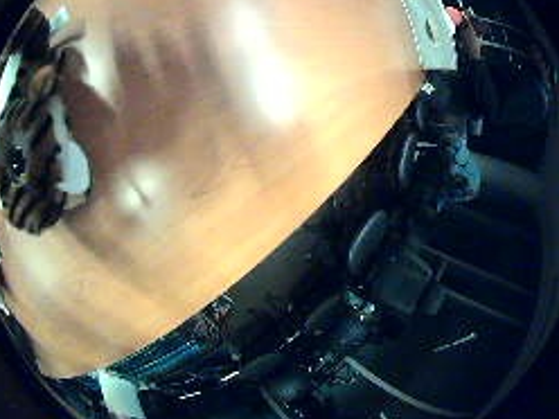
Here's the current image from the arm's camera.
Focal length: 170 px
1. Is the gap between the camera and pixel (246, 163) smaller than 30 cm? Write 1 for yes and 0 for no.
1
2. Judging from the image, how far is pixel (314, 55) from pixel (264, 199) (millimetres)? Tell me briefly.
Measured point to point, pixel (314, 55) and pixel (264, 199) are 191 mm apart.
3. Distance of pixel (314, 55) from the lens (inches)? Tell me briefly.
The estimated depth of pixel (314, 55) from the camera is 6.0 in.
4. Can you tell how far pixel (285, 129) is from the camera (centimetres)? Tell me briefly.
The estimated depth of pixel (285, 129) from the camera is 17.1 cm.
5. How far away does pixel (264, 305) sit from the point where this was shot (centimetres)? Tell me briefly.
From where the picture was taken, pixel (264, 305) is about 159.1 cm away.
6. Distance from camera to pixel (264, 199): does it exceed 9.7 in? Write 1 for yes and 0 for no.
0
